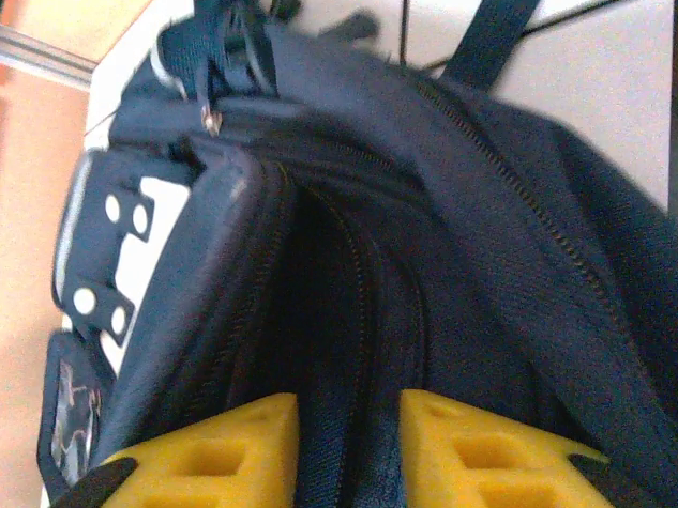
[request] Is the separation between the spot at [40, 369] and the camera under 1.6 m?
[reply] yes
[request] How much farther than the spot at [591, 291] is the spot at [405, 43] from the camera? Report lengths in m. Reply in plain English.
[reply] Something like 0.104 m.
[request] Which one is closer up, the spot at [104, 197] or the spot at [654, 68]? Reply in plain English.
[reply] The spot at [654, 68].
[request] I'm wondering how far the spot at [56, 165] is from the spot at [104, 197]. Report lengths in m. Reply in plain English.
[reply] approx 0.510 m
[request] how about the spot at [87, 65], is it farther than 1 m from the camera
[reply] no
